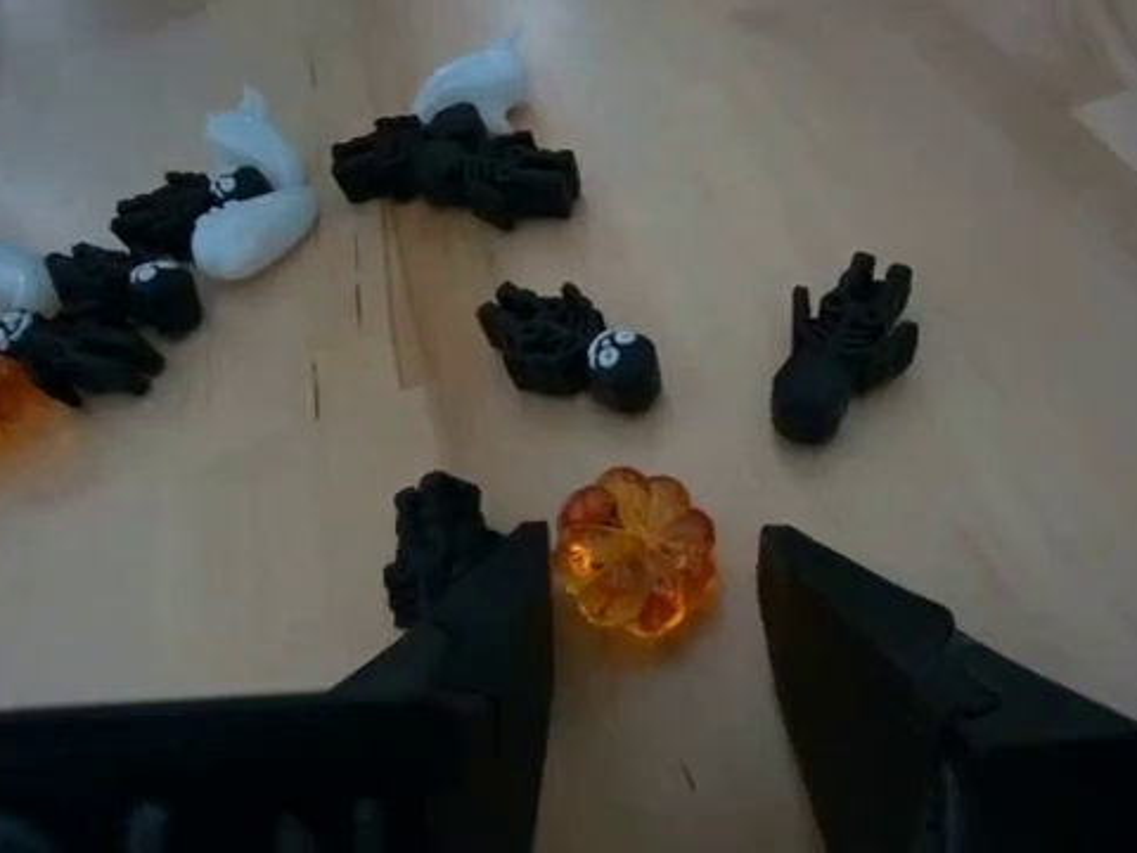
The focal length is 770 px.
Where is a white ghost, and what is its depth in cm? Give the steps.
Pixel: (484, 79)
Edges: (425, 82), (527, 82)
Apparent span = 527 - 425 = 102 px
Real span ≈ 2.3 cm
Depth = focal length × real span / apparent span = 770 × 2.3 / 102 = 17.4 cm
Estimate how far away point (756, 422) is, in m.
0.123
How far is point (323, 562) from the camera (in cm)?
12.3
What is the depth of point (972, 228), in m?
0.137
